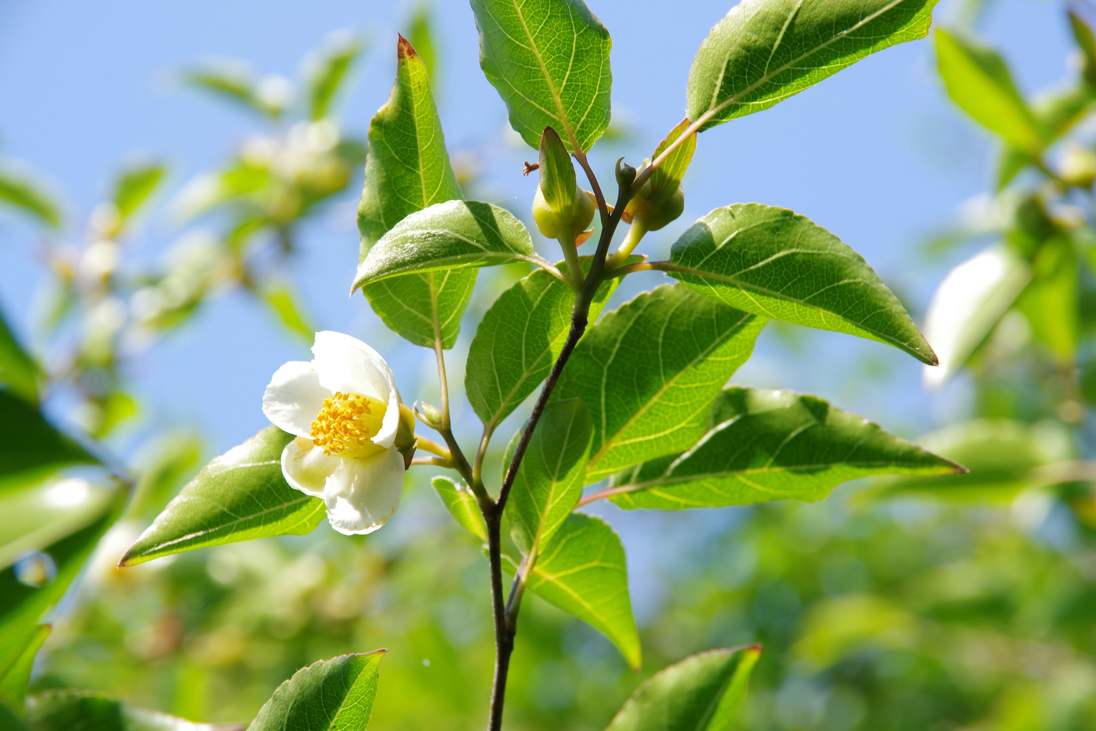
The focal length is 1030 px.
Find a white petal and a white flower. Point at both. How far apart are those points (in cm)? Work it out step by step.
White petal: pixel (358, 376), depth ≈ 17.8 cm
White flower: pixel (340, 430), depth ≈ 17.5 cm
Gap in the image plane ≈ 0.9 cm
Depth gap = 17.8 − 17.5 = 0.3 cm
Distance = √(gap in the image plane² + depth gap²) = √(0.9² + 0.3²) = 0.9 cm
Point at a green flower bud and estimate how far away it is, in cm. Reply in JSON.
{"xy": [559, 193], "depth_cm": 16.3}
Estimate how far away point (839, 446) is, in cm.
18.2
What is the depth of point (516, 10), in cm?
16.3
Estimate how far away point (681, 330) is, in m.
0.185
